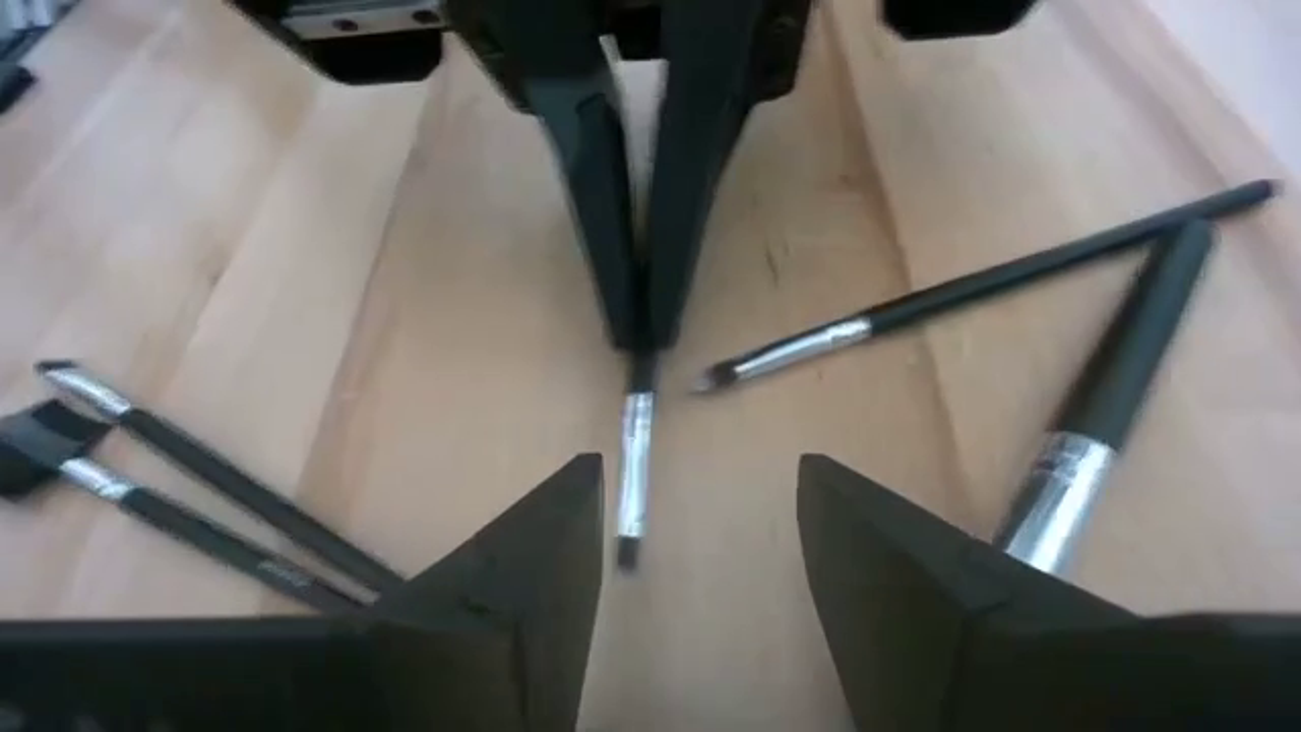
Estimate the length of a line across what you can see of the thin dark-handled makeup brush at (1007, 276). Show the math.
Physical size ≈ 14.2 cm
Opposite edges: (697, 380), (1278, 187)
Apparent size = √((1278 − 697)² + (380 − 187)²) = 612 px
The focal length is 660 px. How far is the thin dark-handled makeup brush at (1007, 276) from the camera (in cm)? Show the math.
Depth = focal length × physical size / apparent size = 660 × 14.2 / 612 = 15.3 cm
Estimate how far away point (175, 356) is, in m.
0.168
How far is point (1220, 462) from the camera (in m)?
0.120
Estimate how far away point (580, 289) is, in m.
0.163
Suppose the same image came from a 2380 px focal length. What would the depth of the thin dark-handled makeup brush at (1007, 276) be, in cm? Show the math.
Depth = focal length × physical size / apparent size = 2380 × 14.2 / 612 = 55.2 cm
